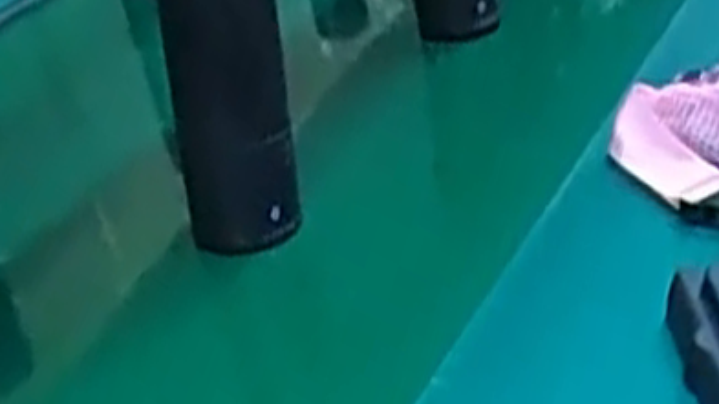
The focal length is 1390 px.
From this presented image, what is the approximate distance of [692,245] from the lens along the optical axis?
0.58m

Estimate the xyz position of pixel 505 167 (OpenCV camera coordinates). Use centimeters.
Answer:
(9.7, -2.3, 91.2)

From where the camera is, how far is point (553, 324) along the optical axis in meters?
0.55

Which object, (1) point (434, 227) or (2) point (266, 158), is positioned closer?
(2) point (266, 158)

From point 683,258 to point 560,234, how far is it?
0.180 ft

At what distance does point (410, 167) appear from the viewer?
0.86m

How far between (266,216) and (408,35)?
0.22m

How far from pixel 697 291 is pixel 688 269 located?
21 mm

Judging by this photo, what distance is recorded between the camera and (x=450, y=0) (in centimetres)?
86.6

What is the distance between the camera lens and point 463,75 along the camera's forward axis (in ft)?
2.87

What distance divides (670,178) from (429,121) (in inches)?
9.83

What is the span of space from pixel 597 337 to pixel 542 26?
0.47 metres

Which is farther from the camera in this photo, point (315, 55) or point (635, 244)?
point (315, 55)

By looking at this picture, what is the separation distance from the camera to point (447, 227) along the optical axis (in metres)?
0.89

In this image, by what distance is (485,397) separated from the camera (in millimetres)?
518

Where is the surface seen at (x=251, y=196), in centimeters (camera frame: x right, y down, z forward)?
(-5.1, -0.3, 66.3)

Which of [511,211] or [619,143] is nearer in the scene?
[619,143]

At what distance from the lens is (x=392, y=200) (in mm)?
864

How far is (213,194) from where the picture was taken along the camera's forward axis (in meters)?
0.67

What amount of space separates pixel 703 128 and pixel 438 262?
0.27 m

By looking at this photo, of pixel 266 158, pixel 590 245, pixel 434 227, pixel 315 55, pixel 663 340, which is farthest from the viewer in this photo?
pixel 315 55

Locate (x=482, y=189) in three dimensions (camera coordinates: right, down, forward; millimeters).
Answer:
(80, -8, 897)

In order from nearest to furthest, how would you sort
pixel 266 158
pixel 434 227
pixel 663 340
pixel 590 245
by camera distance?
pixel 663 340 → pixel 590 245 → pixel 266 158 → pixel 434 227
